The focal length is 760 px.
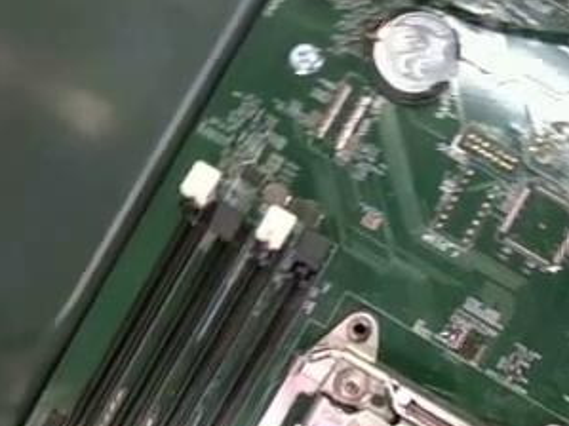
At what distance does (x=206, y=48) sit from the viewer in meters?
0.19

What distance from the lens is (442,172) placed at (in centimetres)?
19.0

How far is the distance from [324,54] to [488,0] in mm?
43

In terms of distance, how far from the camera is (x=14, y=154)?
130mm

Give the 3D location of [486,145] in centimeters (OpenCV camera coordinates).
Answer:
(5.1, -1.7, 18.9)

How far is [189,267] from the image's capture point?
192 millimetres

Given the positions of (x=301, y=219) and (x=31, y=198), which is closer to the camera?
(x=31, y=198)

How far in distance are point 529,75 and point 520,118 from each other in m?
0.01

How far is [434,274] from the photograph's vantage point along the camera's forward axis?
0.616 ft

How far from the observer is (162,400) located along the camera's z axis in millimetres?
192

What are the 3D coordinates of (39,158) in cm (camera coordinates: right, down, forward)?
(-4.4, -0.9, 13.9)

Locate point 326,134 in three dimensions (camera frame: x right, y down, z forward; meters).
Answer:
(0.011, -0.020, 0.194)

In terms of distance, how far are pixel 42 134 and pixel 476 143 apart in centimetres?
10.5

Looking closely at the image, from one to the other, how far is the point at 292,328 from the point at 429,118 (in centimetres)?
6.3

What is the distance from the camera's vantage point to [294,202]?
0.19m

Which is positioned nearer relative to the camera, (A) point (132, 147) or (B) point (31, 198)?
(B) point (31, 198)

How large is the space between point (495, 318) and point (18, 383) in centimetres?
12.0

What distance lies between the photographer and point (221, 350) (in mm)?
189

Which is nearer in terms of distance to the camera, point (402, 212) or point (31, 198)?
point (31, 198)

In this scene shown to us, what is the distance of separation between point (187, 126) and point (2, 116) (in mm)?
78

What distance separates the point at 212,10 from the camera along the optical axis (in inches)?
6.95
